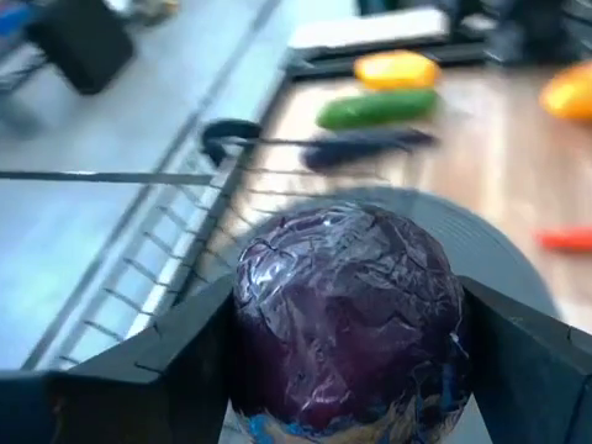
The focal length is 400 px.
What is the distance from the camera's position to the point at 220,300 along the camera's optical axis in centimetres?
8.7

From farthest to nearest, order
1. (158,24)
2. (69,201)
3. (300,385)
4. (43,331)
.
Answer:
(158,24)
(69,201)
(43,331)
(300,385)

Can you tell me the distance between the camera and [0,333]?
1816 mm

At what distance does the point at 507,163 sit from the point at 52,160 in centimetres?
295.4

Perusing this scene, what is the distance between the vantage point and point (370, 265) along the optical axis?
0.270 feet

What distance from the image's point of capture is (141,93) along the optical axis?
9.777 feet

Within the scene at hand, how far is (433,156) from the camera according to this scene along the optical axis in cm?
46.8

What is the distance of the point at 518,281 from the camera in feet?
1.113

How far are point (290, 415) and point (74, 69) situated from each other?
11.691ft

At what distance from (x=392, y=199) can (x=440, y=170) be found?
0.067m

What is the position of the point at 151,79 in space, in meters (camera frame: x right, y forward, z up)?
(-1.090, 3.080, 1.076)

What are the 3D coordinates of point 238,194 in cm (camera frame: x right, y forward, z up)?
(-7.5, 53.6, 3.7)

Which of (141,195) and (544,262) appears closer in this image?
(544,262)

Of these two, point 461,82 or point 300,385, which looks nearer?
point 300,385

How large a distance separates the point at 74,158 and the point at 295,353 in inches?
116.53

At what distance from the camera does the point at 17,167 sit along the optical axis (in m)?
2.825

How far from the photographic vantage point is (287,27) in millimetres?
2855
